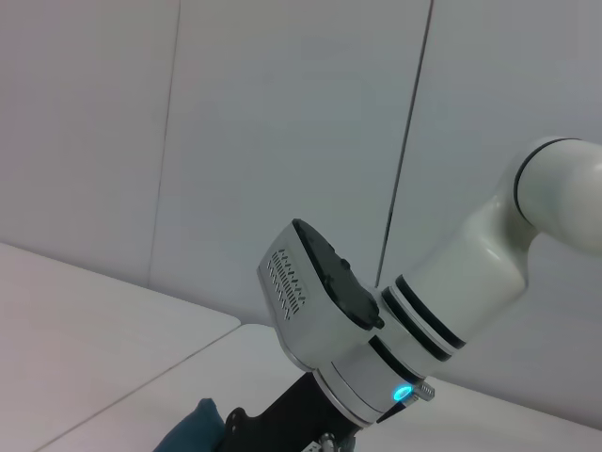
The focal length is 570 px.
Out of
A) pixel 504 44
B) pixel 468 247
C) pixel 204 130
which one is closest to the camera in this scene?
pixel 468 247

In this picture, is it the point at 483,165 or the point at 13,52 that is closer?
the point at 483,165

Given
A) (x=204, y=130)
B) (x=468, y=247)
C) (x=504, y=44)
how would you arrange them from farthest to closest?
(x=204, y=130), (x=504, y=44), (x=468, y=247)

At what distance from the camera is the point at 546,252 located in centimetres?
76.7

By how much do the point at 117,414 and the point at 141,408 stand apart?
1.10 inches

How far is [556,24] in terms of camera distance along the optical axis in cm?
73.0

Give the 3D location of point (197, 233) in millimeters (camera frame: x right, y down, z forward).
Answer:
(-162, 5, 948)

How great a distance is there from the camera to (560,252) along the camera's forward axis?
0.762 meters

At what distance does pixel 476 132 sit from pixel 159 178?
505 millimetres

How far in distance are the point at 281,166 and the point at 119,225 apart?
0.318 meters

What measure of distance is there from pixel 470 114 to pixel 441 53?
0.302ft

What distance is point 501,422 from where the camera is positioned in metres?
0.722

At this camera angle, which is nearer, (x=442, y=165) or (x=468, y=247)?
(x=468, y=247)

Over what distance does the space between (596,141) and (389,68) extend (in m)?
0.284

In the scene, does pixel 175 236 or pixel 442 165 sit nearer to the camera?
pixel 442 165

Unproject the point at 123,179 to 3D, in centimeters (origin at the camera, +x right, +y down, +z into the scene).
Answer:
(-29.2, -8.6, 98.1)

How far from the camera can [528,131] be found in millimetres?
757

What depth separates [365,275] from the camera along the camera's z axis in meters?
0.856

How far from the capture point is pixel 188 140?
930mm

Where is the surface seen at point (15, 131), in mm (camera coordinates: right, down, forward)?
(-500, -177, 1037)

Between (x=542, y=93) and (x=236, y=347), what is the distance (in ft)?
1.732

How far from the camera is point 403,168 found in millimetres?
819

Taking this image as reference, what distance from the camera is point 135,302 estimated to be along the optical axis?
906 mm
